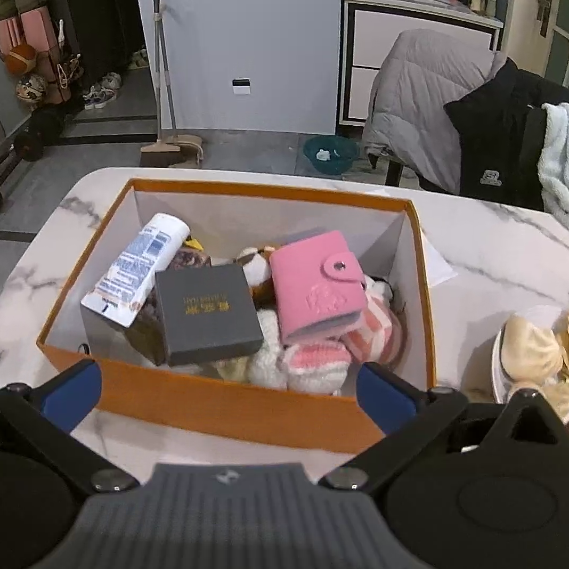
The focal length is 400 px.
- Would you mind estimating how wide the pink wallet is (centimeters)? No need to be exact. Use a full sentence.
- To grasp the pink wallet, the gripper must open about 8 cm.
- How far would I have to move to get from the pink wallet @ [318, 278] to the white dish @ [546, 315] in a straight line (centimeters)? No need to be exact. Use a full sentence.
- The segment joining the pink wallet @ [318, 278] and the white dish @ [546, 315] has a length of 29 cm.
